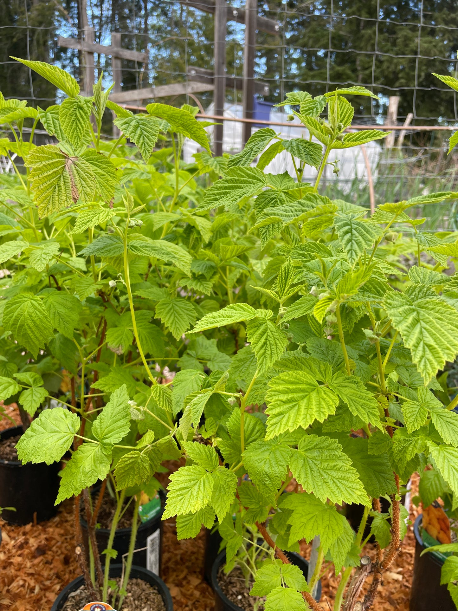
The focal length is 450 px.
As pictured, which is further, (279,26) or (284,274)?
(279,26)

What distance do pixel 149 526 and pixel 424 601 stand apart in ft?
2.90

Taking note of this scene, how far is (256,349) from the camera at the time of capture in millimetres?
590

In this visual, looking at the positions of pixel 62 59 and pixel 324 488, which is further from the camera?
pixel 62 59

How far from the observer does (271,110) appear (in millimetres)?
4457

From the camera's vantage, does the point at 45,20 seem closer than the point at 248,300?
No

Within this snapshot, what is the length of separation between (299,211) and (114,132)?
14.3 feet

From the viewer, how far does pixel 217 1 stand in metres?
3.12

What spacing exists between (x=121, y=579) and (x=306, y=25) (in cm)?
601

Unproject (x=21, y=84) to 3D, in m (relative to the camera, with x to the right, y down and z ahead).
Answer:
(-1.97, -2.10, 4.28)

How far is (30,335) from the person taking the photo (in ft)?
2.92

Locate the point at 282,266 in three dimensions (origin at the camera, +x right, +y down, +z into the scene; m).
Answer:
(0.08, -0.06, 0.68)

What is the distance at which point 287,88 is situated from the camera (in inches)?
231

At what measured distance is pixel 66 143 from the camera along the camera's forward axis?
944mm

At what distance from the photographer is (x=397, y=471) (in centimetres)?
75

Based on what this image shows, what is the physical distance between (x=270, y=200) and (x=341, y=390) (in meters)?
0.37

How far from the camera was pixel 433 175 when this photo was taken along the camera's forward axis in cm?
288

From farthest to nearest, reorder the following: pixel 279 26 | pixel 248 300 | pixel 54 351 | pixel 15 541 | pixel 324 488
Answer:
pixel 279 26, pixel 15 541, pixel 248 300, pixel 54 351, pixel 324 488

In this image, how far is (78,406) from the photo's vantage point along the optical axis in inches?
65.3

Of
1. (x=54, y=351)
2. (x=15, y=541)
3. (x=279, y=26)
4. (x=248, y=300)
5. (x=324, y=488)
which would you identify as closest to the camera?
(x=324, y=488)

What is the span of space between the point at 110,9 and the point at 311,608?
4527mm

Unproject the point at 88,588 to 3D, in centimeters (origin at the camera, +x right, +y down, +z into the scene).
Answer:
(-37, 75, 120)

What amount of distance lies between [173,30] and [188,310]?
4.20m
